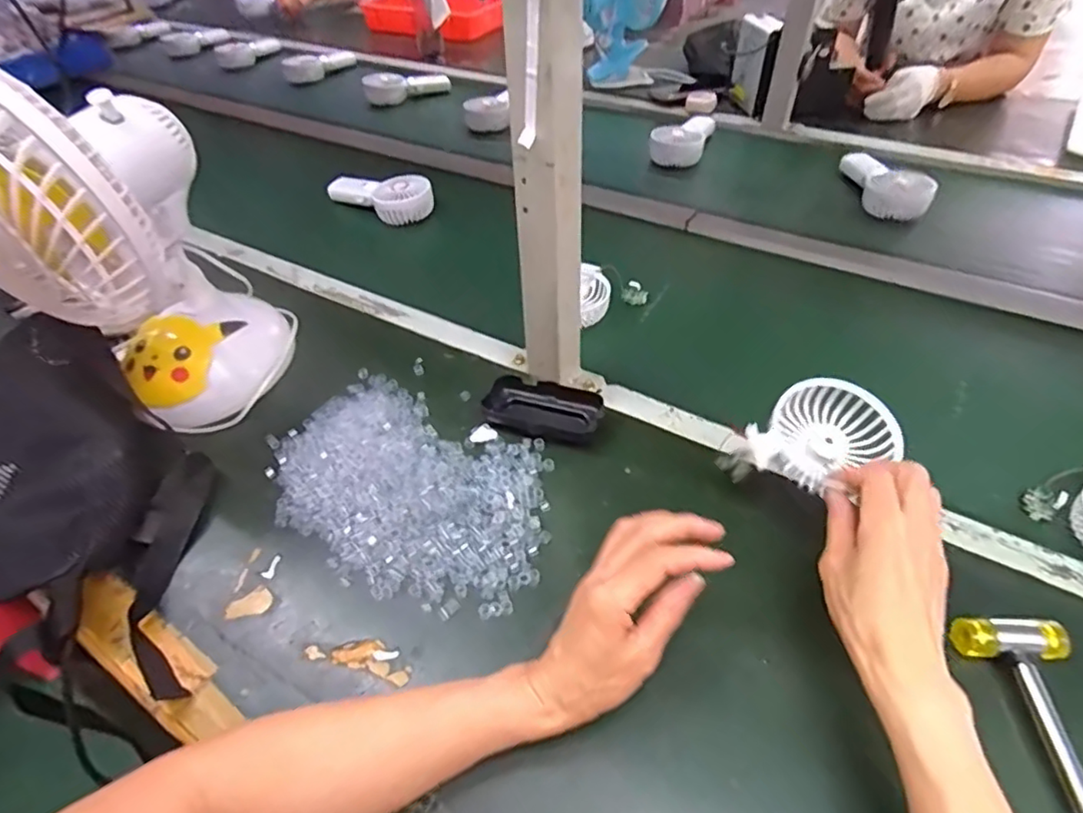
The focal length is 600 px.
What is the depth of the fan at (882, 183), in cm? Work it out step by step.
Edge pixels: (838, 166), (934, 199)
Actual span ≈ 15.2 cm
Apparent span = √((934 - 838)² + (199 - 166)²) = 102 px
Depth = focal length × actual span / apparent span = 600 × 15.2 / 102 = 89.4 cm
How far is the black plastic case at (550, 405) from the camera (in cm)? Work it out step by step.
Edge pixels: (482, 400), (601, 419)
Actual span ≈ 11.4 cm
Apparent span = √((601 - 482)² + (419 - 400)²) = 121 px
Depth = focal length × actual span / apparent span = 600 × 11.4 / 121 = 56.5 cm
